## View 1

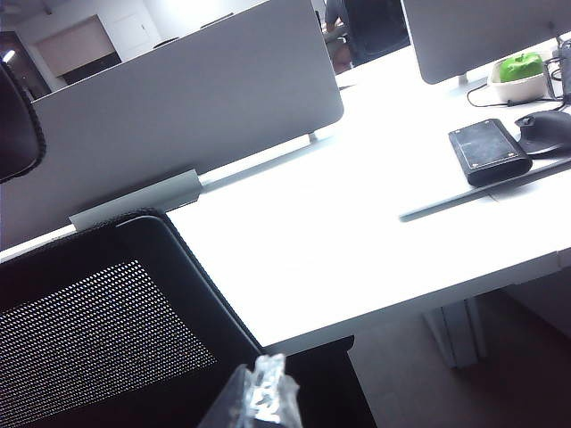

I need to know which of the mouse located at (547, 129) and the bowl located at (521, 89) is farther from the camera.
the bowl
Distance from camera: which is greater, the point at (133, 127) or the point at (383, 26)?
the point at (383, 26)
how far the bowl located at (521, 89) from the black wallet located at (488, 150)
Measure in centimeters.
31.7 cm
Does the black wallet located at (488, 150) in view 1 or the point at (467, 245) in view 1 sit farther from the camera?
the black wallet located at (488, 150) in view 1
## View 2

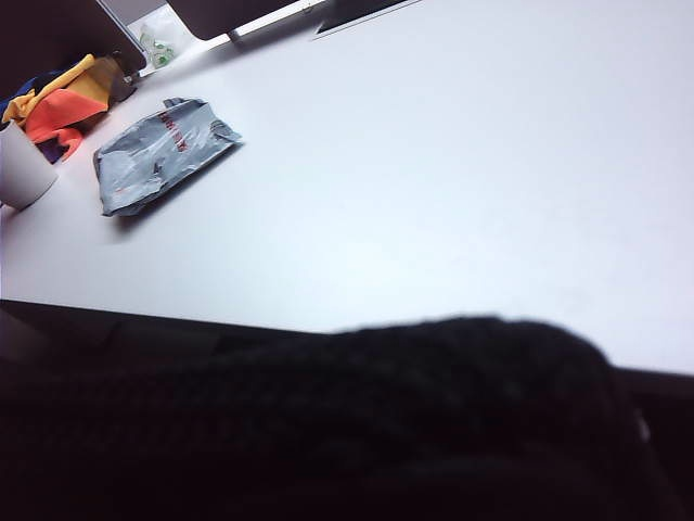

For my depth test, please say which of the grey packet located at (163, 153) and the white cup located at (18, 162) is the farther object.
the white cup
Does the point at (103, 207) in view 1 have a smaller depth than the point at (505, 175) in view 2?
no
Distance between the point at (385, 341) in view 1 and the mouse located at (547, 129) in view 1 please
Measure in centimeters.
115.5 cm
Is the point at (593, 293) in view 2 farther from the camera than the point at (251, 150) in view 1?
no
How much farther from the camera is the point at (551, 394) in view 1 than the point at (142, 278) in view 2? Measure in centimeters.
54.7 cm
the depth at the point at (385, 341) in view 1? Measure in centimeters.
157.3 cm
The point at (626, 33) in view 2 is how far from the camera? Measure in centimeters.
46.7 cm
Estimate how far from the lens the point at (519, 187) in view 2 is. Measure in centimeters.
39.8 cm
